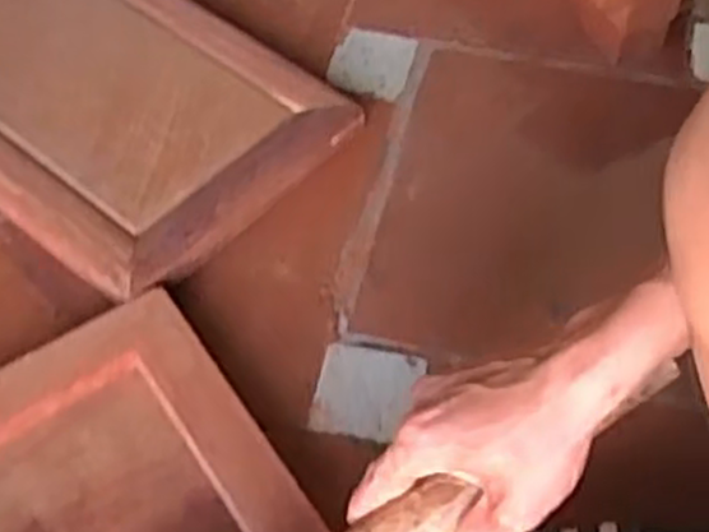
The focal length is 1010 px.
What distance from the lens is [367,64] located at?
2.842 ft

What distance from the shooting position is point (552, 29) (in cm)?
86.6

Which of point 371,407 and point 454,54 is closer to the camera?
point 371,407

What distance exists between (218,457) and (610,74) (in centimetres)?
45.8

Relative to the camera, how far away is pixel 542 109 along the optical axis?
32.49 inches

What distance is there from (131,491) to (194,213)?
197 millimetres

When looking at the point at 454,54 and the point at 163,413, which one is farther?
the point at 454,54

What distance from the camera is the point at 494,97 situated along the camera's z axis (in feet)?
2.726

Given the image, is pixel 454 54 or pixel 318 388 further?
pixel 454 54

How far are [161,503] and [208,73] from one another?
13.73 inches

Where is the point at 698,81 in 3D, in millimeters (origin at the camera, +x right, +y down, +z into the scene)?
(295, -158, 840)

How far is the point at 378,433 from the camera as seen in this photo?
2.214 feet

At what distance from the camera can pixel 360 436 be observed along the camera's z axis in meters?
0.675

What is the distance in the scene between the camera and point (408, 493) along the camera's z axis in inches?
21.08

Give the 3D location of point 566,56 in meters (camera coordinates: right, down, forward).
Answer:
(0.185, -0.182, 0.859)

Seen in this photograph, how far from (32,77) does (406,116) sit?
29.9 cm

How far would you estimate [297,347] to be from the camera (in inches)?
28.20

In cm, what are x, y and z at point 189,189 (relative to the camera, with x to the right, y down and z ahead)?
(-12.0, -5.8, 75.3)

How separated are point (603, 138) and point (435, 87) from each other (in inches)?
5.75

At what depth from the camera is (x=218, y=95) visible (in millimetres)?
810

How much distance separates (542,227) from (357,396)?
19.1cm
